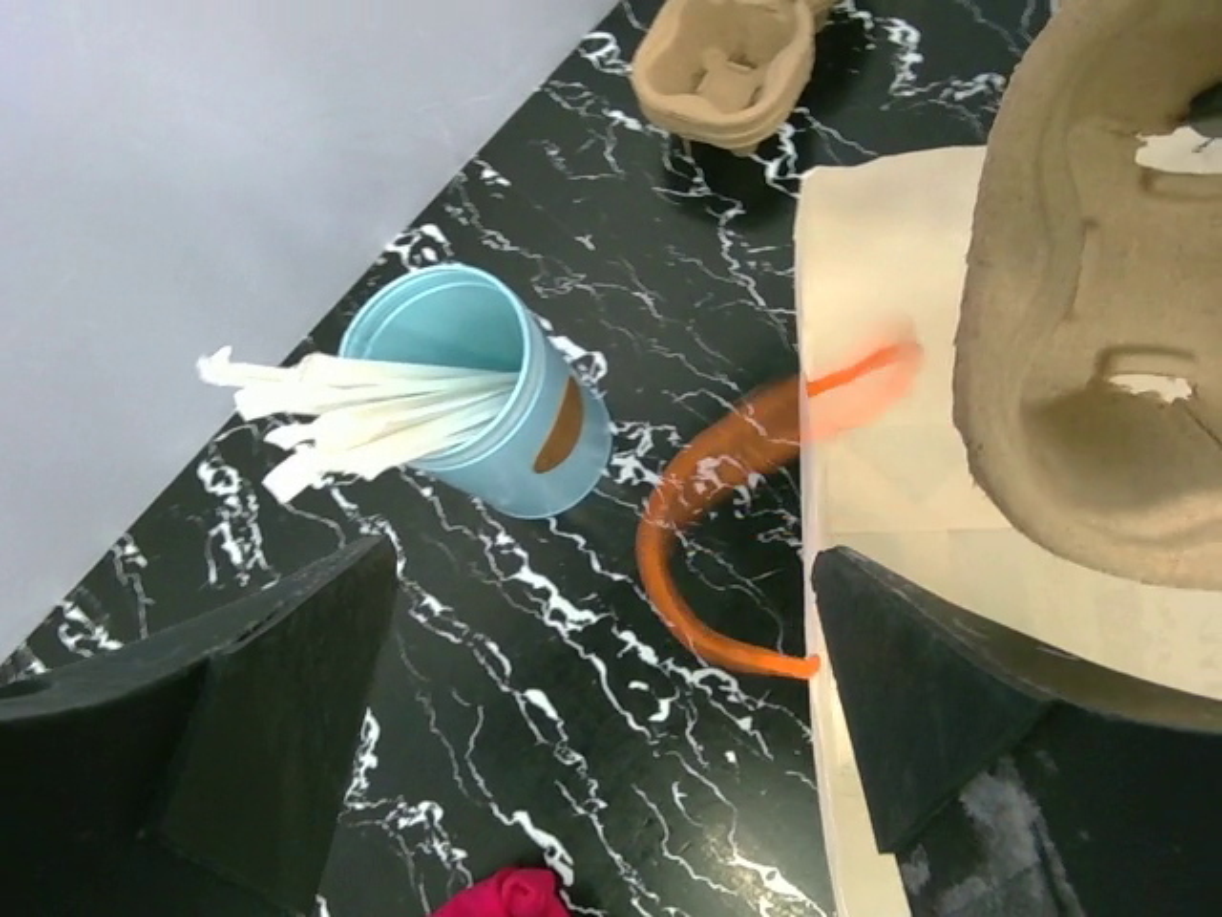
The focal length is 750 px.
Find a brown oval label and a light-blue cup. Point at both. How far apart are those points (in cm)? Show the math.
Brown oval label: at (566, 430), depth ~ 41.8 cm
Light-blue cup: at (537, 459), depth ~ 40.9 cm
Difference across the image ~ 2.2 cm
Depth difference = 41.8 - 40.9 = 0.9 cm
Total distance = sqrt(difference across the image**2 + depth difference**2) = sqrt(2.2**2 + 0.9**2) = 2.4 cm
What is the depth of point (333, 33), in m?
0.445
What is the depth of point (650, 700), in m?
0.456
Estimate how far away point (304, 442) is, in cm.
31.4
